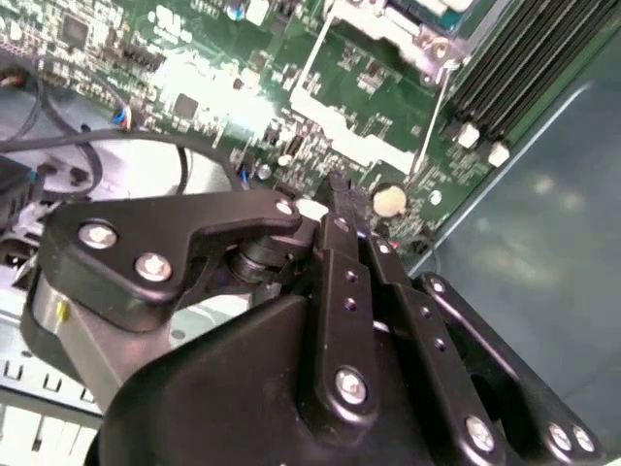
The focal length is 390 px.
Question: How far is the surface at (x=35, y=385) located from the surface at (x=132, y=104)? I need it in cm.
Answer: Approximately 15.4 cm.

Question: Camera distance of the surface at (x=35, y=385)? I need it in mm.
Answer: Maybe 196 mm.

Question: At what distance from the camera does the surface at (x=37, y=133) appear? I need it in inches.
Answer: It's about 8.1 in away.

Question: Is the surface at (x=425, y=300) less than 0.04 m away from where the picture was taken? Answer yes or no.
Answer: no

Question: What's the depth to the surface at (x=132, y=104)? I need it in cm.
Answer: Estimated at 19.9 cm.

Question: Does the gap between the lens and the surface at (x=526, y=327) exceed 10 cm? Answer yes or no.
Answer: yes

